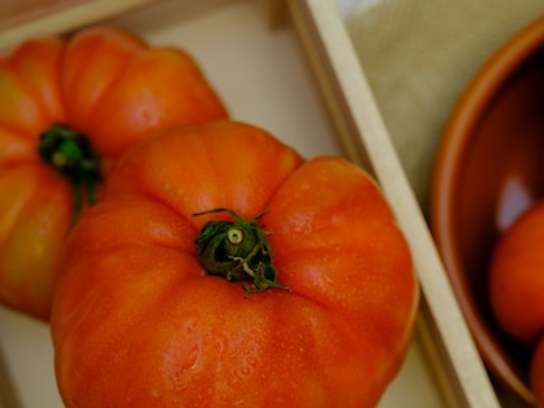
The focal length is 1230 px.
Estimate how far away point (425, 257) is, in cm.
33.5
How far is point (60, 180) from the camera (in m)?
0.358
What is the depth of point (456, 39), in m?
0.433
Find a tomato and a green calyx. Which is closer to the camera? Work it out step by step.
Tomato: pixel (230, 306), depth ≈ 28.4 cm
Green calyx: pixel (73, 162), depth ≈ 34.9 cm
Compare the depths: 28.4 < 34.9
Closer to the camera: tomato
